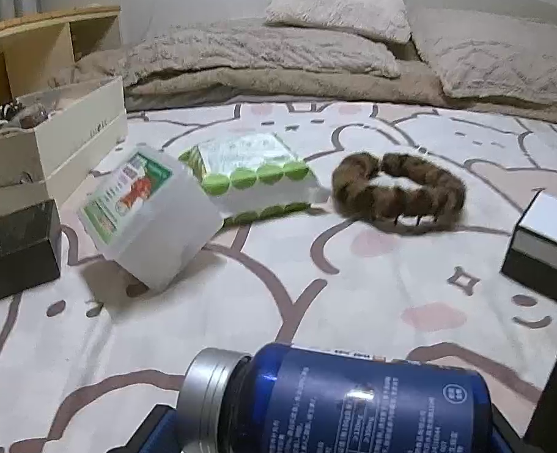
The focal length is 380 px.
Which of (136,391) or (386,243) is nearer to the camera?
(136,391)

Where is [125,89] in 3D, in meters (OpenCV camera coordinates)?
(-0.365, -0.338, 0.808)

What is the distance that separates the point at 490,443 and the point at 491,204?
0.375 metres

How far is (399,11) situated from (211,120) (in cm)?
63.0

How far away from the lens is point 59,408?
19.0cm

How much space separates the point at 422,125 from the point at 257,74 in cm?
38.3

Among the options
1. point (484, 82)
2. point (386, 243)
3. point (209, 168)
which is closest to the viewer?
point (386, 243)

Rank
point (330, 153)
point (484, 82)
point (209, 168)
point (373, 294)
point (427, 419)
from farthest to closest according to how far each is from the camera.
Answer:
1. point (484, 82)
2. point (330, 153)
3. point (209, 168)
4. point (373, 294)
5. point (427, 419)

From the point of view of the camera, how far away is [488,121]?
69.2 centimetres

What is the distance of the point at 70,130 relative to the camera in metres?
0.471

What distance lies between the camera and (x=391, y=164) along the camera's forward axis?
44.9 centimetres

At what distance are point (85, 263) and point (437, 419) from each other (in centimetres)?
34.1

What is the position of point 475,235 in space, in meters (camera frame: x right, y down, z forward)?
(0.190, 0.003, 0.332)

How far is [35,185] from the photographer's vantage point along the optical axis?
0.420 meters

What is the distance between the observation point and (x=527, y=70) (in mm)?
772

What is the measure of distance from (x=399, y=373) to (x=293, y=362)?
0.031 m

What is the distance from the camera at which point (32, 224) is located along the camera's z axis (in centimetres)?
32.0

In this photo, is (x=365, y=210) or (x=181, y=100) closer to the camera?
(x=365, y=210)

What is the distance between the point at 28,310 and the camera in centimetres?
27.5

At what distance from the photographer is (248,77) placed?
2.642 ft

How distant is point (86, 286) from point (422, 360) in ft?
0.913

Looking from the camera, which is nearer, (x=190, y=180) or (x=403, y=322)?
(x=403, y=322)

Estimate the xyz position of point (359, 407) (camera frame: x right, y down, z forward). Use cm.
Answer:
(2.1, 4.7, 8.8)
